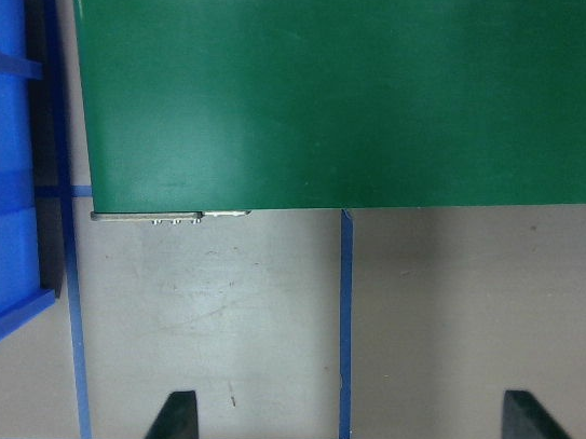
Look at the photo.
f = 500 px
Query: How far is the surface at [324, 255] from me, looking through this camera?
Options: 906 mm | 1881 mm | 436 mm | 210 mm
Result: 436 mm
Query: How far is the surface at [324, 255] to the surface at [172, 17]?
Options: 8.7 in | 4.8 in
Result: 8.7 in
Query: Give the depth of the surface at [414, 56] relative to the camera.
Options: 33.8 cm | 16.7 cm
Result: 33.8 cm
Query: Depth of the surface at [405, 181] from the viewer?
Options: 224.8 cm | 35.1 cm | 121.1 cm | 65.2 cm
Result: 35.1 cm
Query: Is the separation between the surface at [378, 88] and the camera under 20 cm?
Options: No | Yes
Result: No
